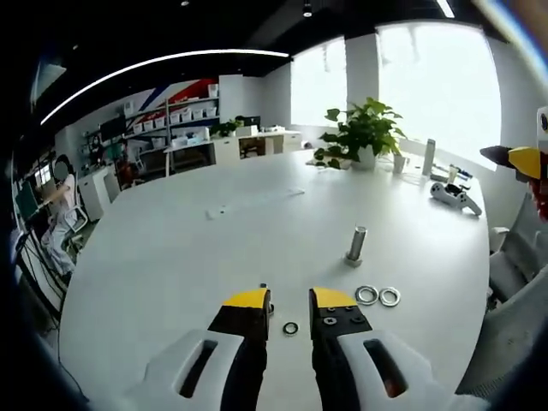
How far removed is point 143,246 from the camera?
306mm

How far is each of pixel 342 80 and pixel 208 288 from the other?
10.864ft

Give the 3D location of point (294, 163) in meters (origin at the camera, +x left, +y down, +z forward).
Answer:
(-0.047, -0.224, 0.902)

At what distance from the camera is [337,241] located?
33.4 cm

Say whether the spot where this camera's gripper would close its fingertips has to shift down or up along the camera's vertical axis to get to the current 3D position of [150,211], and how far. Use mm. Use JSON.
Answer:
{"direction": "up", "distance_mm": 41}

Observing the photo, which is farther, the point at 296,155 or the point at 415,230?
the point at 296,155

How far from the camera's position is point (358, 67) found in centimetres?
197.4

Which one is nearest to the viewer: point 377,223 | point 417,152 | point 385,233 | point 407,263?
point 407,263

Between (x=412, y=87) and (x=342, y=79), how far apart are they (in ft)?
4.127

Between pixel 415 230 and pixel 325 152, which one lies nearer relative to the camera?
pixel 415 230

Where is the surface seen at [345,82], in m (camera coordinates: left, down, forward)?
(-0.994, -2.090, 2.362)

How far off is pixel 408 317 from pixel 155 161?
4.674 metres

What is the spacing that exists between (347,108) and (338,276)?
297.5cm

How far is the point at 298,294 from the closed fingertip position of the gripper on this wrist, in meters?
0.127

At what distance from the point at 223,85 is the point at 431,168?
460.1 cm

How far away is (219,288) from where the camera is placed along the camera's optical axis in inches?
9.21

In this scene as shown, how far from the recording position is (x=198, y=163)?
3314 millimetres

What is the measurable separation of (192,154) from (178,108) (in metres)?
1.421

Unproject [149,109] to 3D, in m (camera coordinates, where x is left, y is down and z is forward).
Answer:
(3.301, -2.392, 2.931)

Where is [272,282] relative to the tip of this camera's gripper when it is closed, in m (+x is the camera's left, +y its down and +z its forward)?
(0.017, 0.059, 0.126)

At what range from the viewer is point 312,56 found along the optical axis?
2.686 meters

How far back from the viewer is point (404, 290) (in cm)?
21.1

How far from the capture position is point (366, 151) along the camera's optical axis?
0.738m

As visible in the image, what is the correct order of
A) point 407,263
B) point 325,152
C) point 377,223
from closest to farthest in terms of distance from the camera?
point 407,263, point 377,223, point 325,152

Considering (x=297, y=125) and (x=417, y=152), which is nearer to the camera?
(x=417, y=152)

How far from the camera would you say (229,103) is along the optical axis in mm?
3769

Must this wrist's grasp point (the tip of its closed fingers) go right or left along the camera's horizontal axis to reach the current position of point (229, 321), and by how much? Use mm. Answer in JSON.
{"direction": "left", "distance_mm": 23}
